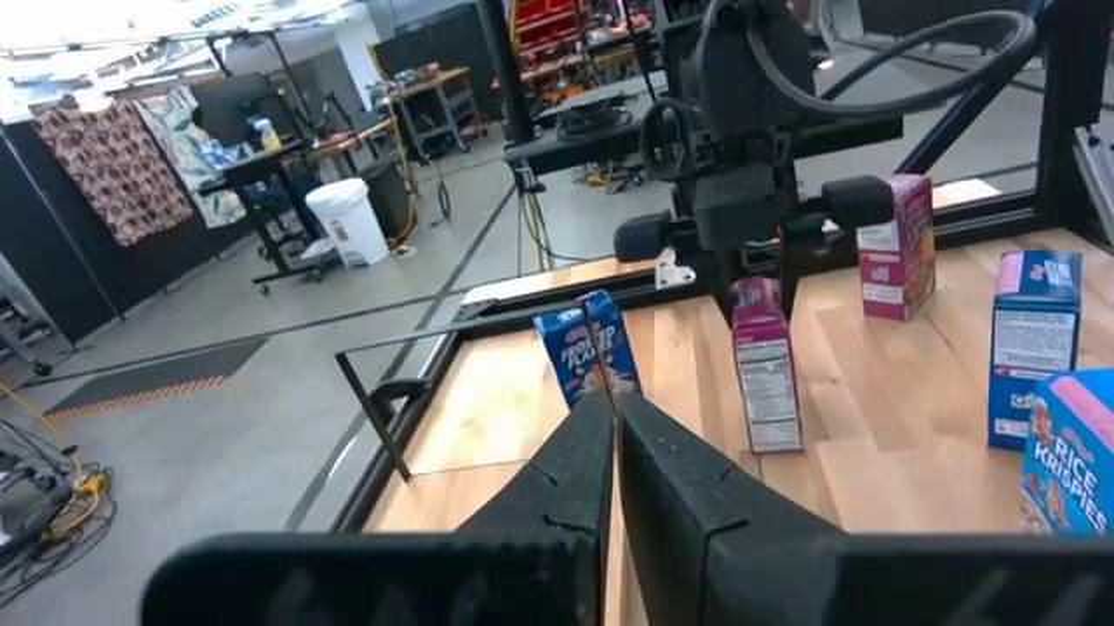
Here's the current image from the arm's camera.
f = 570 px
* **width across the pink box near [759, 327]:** 4.0 centimetres.
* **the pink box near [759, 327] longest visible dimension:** 14.1 centimetres.
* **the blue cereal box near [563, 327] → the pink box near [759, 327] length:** 16.5 centimetres.
